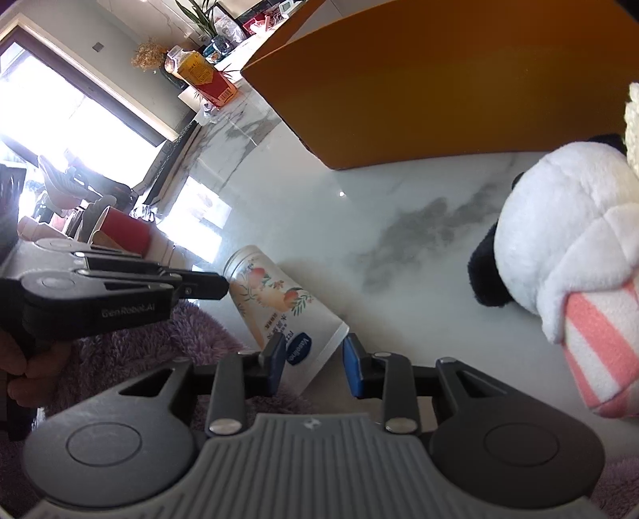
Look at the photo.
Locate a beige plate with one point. I can't spot any beige plate.
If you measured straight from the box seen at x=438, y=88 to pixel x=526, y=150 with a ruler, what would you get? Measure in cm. ~7.2 centimeters
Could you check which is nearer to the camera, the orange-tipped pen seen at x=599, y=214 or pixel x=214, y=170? I can't tell, because I don't see any orange-tipped pen.
